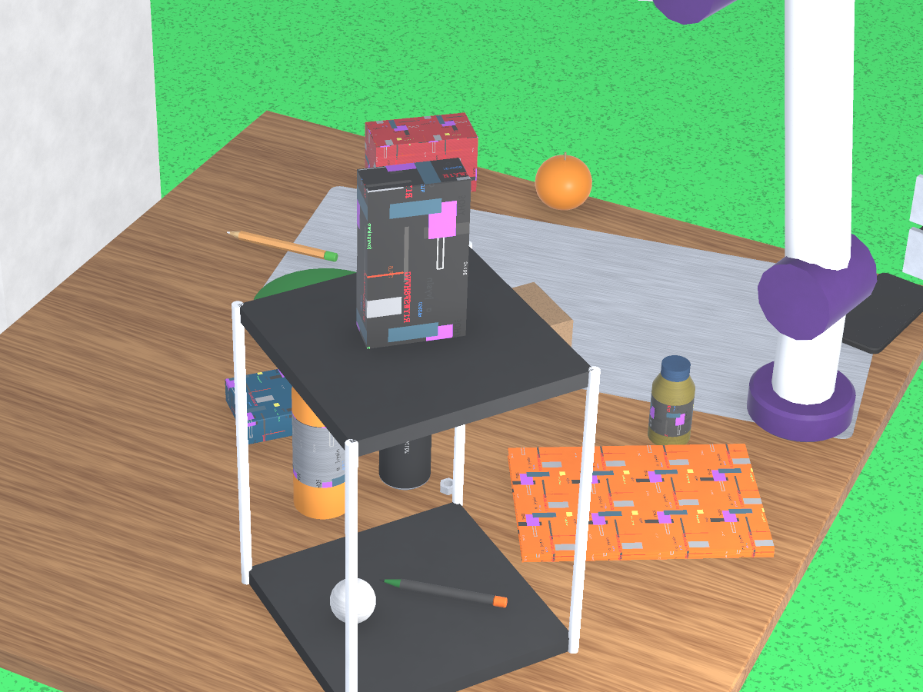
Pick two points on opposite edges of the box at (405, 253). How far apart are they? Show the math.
Real size ≈ 9.4 cm
Opposite edges: (357, 253), (468, 253)
Apparent size = 468 − 357 = 111 px
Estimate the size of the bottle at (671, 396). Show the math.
Real size ≈ 9.8 cm
Opposite edges: (667, 445), (676, 355)
Apparent size = √((676 − 667)² + (445 − 355)²) = 90 px
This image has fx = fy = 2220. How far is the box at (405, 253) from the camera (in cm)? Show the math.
Depth = focal length × real size / apparent size = 2220 × 9.4 / 111 = 188.0 cm
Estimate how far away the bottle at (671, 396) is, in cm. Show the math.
Depth = focal length × real size / apparent size = 2220 × 9.8 / 90 = 241.7 cm
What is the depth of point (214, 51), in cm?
497.8
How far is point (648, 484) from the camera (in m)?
2.27
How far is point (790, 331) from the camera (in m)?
2.29
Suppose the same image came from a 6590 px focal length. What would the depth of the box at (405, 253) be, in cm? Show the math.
Depth = focal length × real size / apparent size = 6590 × 9.4 / 111 = 558.1 cm
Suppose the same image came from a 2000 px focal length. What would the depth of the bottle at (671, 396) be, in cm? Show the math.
Depth = focal length × real size / apparent size = 2000 × 9.8 / 90 = 217.8 cm
